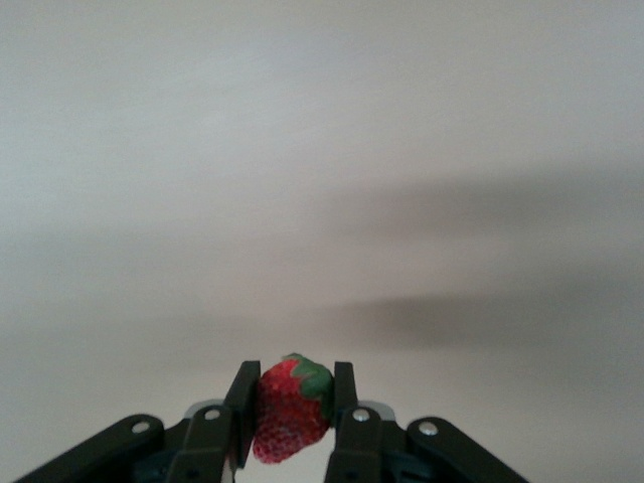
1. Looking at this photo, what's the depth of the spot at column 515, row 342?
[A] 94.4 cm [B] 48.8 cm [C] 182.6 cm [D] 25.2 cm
D
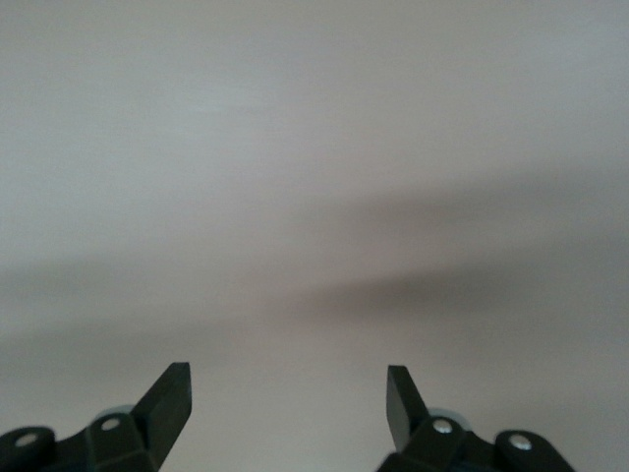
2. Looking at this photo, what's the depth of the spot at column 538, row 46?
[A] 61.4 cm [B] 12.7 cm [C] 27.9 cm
C
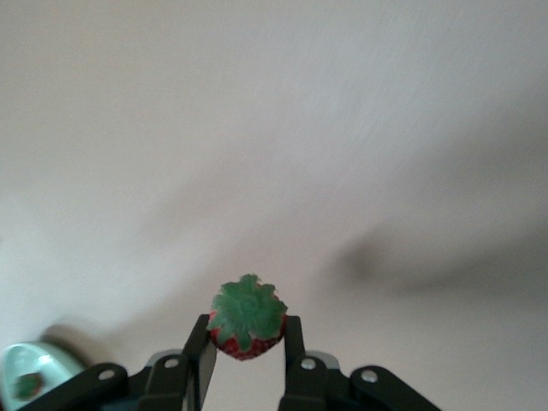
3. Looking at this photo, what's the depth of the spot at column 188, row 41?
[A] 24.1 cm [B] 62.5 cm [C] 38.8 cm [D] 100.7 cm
A
